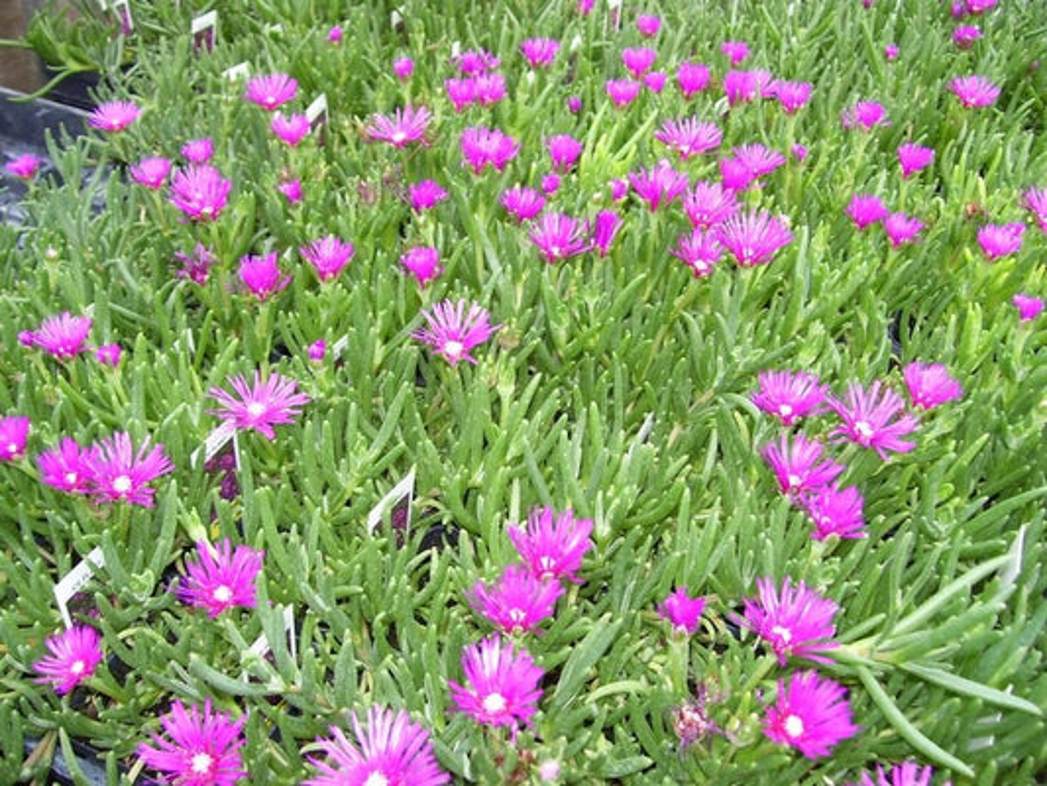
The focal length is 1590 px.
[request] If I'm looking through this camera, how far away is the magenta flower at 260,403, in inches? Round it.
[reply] Around 32 inches
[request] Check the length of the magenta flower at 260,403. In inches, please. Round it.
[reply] Around 2 inches
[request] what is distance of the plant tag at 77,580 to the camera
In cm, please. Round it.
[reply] Around 77 centimetres
